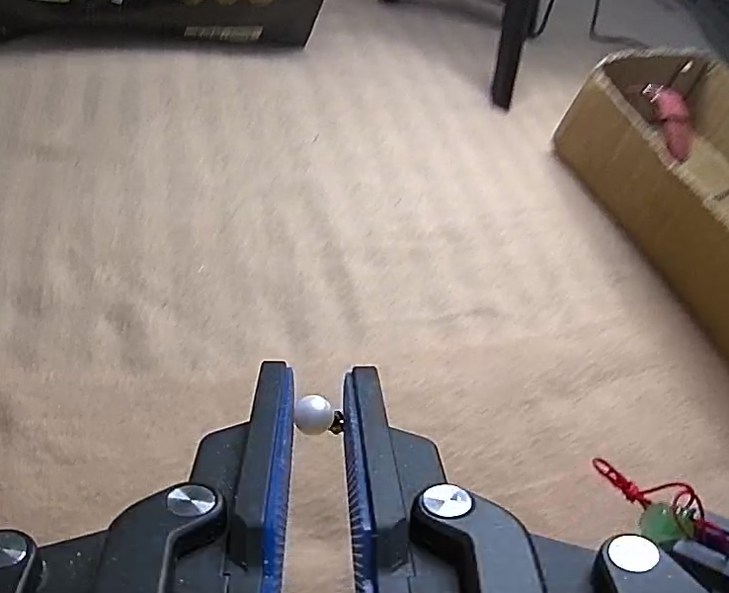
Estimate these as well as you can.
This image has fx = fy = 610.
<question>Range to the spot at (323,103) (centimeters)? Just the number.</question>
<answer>32.8</answer>
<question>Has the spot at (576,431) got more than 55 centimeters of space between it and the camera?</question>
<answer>No</answer>
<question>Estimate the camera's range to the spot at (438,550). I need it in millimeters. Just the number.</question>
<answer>84</answer>
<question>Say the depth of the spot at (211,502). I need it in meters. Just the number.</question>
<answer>0.084</answer>
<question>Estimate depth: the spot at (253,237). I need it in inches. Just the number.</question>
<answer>10.3</answer>
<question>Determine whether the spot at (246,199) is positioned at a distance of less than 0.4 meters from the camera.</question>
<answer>Yes</answer>
